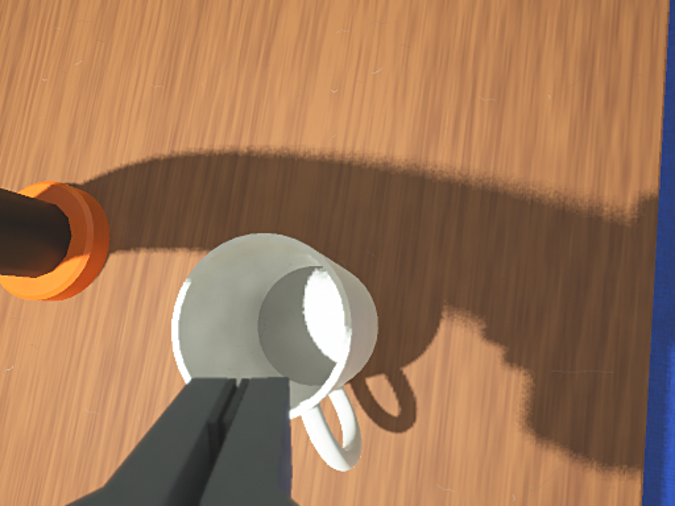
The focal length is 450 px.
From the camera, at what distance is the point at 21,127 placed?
37.8 centimetres

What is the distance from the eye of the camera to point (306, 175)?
1.056ft

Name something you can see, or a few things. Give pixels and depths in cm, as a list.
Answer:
- mug [280,328]: 30.5 cm

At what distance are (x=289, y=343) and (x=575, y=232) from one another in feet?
0.639

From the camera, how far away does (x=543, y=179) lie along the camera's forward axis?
0.951 ft

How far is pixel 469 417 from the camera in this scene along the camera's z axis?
10.93 inches

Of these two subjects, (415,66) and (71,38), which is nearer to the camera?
(415,66)

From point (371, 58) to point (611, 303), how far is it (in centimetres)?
22.6

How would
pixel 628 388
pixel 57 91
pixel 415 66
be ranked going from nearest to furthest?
1. pixel 628 388
2. pixel 415 66
3. pixel 57 91

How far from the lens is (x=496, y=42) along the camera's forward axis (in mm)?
309

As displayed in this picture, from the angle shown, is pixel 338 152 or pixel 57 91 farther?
pixel 57 91

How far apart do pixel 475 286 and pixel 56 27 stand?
15.85 inches

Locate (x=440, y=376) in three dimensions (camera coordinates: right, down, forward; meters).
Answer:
(0.065, 0.077, 0.284)

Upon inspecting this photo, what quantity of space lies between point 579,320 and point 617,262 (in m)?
0.042

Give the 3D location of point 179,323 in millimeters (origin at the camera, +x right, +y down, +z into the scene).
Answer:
(-73, 33, 212)

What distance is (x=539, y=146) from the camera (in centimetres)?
29.3

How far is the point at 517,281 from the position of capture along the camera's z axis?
0.284 meters

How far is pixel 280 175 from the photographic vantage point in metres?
0.326
